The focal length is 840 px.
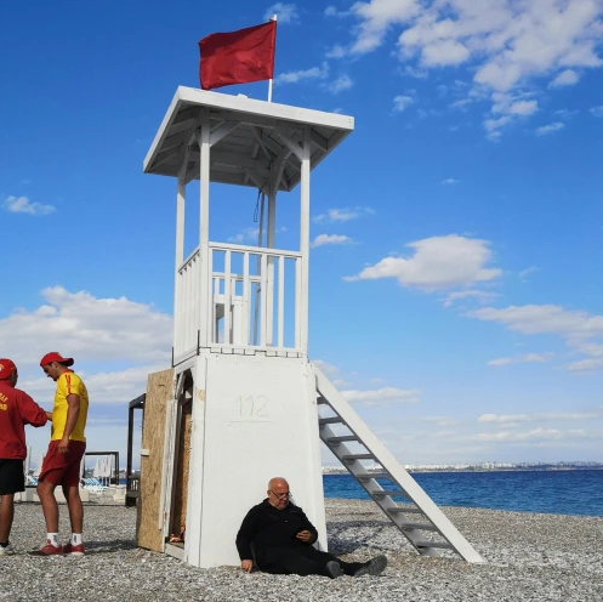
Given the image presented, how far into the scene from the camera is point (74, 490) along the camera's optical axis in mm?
8644

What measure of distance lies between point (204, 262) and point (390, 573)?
158 inches

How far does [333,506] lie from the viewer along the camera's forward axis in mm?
25110

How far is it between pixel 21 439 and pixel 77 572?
1830mm

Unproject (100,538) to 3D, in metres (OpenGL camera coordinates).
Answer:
(-2.95, -3.47, -12.19)

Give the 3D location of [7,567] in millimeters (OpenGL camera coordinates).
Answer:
(-2763, -2505, -7816)

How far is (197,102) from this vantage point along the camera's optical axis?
384 inches

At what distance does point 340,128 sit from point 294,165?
127 centimetres

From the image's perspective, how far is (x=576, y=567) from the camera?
1017cm

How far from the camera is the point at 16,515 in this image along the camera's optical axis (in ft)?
56.6

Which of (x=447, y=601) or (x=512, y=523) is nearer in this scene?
(x=447, y=601)

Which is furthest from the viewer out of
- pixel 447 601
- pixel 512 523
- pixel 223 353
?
pixel 512 523

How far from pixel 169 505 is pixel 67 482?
4.73 ft

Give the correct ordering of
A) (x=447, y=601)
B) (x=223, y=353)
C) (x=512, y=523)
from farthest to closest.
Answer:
(x=512, y=523) → (x=223, y=353) → (x=447, y=601)

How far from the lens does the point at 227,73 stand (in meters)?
10.6

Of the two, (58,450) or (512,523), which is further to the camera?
(512,523)

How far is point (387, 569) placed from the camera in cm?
885

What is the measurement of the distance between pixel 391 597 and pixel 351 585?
691 mm

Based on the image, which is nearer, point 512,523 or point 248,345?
point 248,345

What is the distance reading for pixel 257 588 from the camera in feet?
23.4

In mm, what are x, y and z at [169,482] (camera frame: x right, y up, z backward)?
(-1564, -2142, -9885)

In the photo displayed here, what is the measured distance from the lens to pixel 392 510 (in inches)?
425

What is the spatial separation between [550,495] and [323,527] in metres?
61.0
